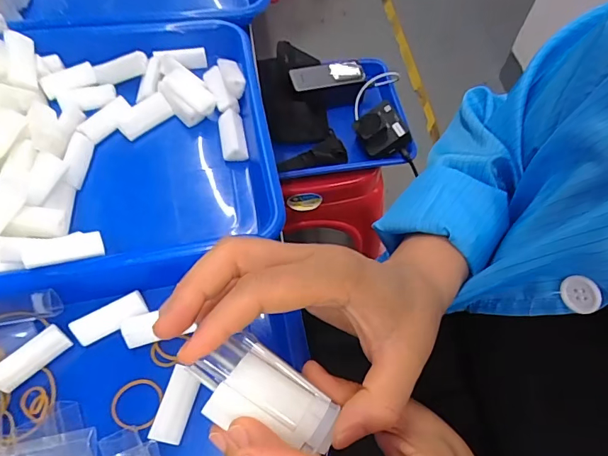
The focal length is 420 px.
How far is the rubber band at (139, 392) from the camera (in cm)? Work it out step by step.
Endpoints: (136, 379), (136, 432)
Physical size ≈ 3.4 cm
Apparent size = 432 − 379 = 53 px
Depth = focal length × physical size / apparent size = 420 × 3.4 / 53 = 26.9 cm
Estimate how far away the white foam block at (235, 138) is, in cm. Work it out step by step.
Endpoints: (228, 108), (237, 162)
Physical size ≈ 4.6 cm
Apparent size = √((237 − 228)² + (162 − 108)²) = 55 px
Depth = focal length × physical size / apparent size = 420 × 4.6 / 55 = 35.1 cm
